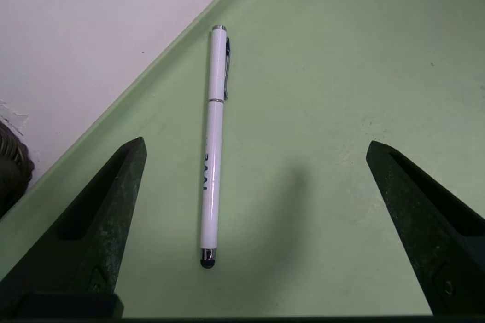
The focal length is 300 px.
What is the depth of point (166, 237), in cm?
16.8
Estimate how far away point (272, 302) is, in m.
0.16
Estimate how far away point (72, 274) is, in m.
0.06
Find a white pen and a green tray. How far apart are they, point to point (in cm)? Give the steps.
White pen: pixel (220, 40), depth ~ 17.7 cm
Green tray: pixel (392, 68), depth ~ 17.8 cm
Difference in the image plane ~ 10.5 cm
Depth difference = 17.8 - 17.7 = 0.1 cm
Distance = sqrt(difference in the image plane**2 + depth difference**2) = sqrt(10.5**2 + 0.1**2) = 10.5 cm
